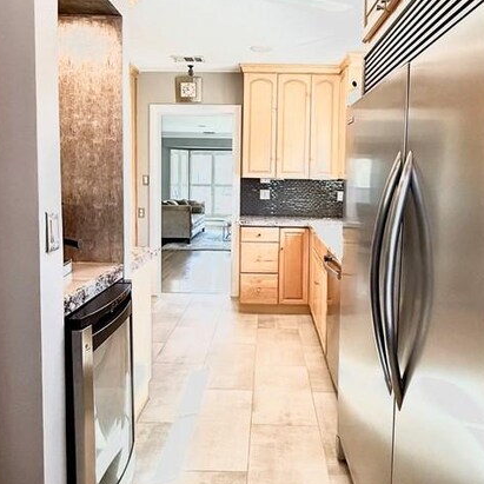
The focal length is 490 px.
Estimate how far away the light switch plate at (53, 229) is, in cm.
146.5
